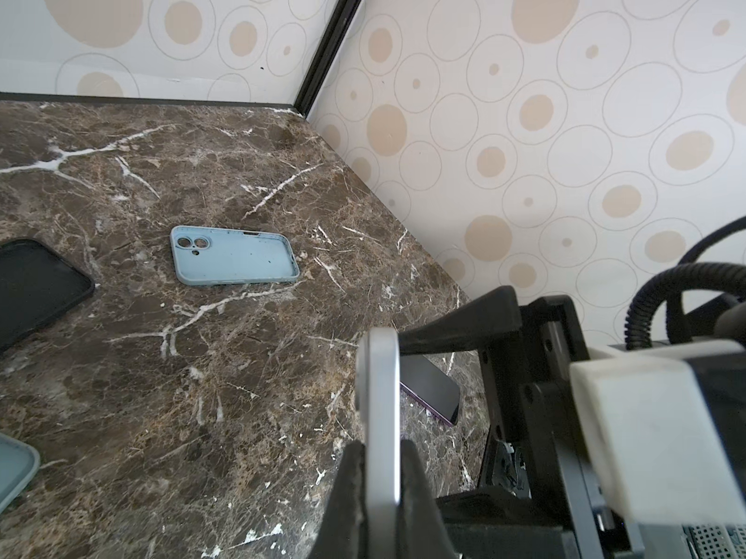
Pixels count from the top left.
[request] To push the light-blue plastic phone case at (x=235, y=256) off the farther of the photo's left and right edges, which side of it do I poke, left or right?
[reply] left
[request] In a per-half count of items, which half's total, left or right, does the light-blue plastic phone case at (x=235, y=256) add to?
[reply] left
